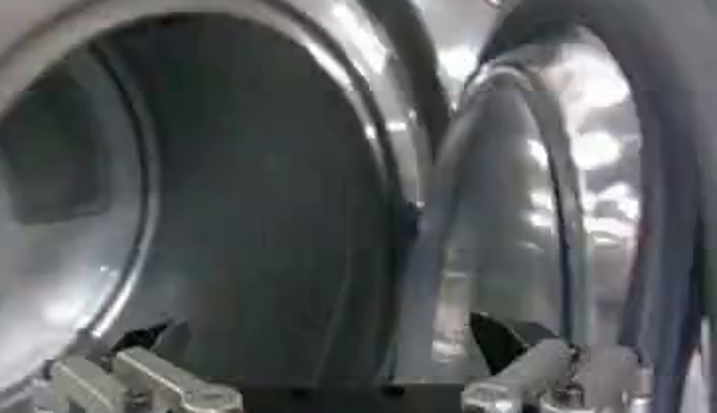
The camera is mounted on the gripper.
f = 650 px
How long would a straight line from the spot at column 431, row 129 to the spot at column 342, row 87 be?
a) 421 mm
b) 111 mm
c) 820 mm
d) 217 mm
b
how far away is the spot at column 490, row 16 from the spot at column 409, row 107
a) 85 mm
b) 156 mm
b
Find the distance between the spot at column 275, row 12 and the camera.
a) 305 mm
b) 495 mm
b
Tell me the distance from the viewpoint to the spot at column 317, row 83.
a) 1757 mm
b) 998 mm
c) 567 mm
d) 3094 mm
c
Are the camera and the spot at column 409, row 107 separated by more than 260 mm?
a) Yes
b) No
a
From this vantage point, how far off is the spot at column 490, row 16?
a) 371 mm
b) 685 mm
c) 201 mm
b
